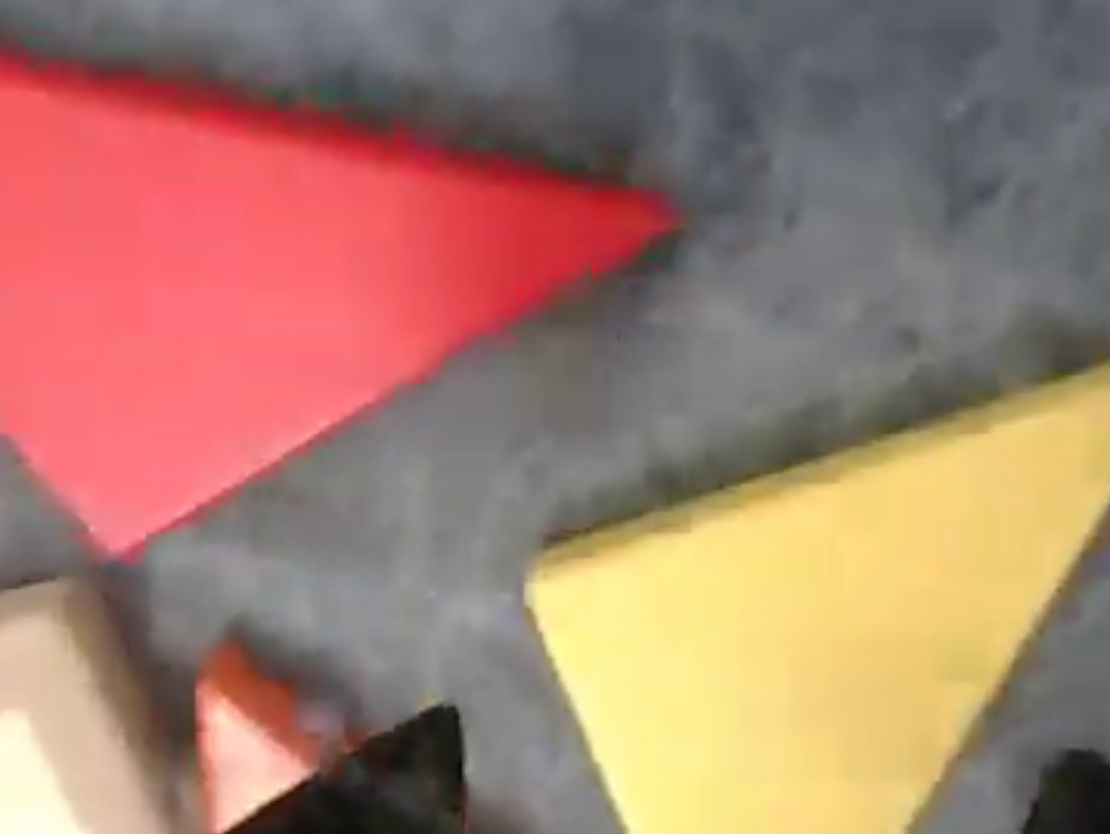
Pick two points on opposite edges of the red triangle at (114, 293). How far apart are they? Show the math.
Real size: about 4.4 cm
Edges: (67, 507), (161, 83)
Size in pixels = sqrt((161 - 67)^2 + (507 - 83)^2) = 434 px
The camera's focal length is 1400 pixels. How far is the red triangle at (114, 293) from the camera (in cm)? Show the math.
Depth = focal length * real size / size in pixels = 1400 * 4.4 / 434 = 14.2 cm
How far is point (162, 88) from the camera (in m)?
0.134
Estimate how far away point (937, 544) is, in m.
0.142
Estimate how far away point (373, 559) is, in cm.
15.8
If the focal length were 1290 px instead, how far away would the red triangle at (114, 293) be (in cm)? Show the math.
Depth = focal length * real size / size in pixels = 1290 * 4.4 / 434 = 13.1 cm
